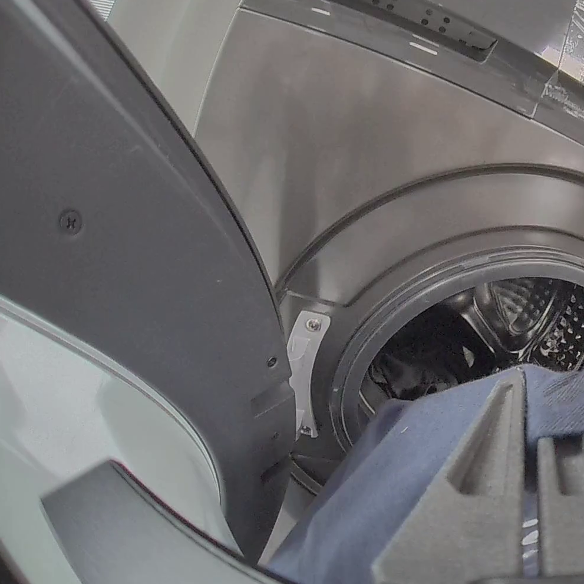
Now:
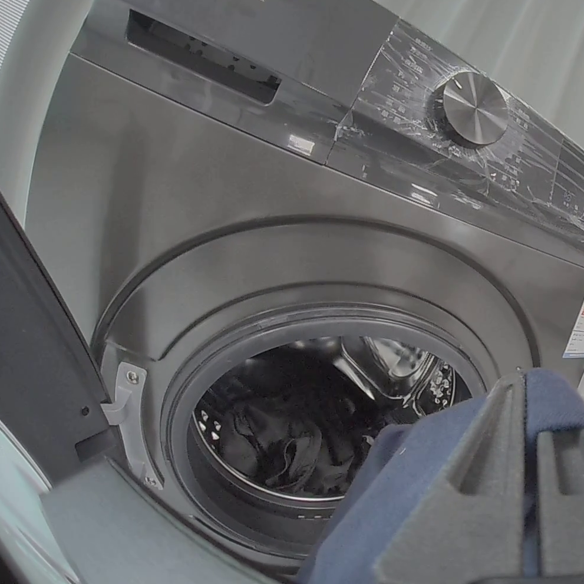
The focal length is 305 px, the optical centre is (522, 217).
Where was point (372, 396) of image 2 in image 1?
[492, 349]
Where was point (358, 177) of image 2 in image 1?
[559, 130]
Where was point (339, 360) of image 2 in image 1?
[466, 314]
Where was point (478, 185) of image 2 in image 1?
out of view
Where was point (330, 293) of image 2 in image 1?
[524, 237]
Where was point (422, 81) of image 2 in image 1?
out of view
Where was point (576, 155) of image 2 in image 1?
out of view
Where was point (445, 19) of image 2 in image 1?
out of view
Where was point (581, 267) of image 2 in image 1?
out of view
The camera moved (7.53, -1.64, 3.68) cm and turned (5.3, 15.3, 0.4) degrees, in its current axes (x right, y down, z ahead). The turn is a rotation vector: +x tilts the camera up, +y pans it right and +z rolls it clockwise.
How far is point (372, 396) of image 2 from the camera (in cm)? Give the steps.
Match in image 1: (492, 349)
Lens distortion: too large to triangulate
Depth by eye ~ 49.4 cm
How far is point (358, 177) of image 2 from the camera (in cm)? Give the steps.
Match in image 1: (559, 130)
Lens distortion: too large to triangulate
Depth by eye ~ 18.6 cm
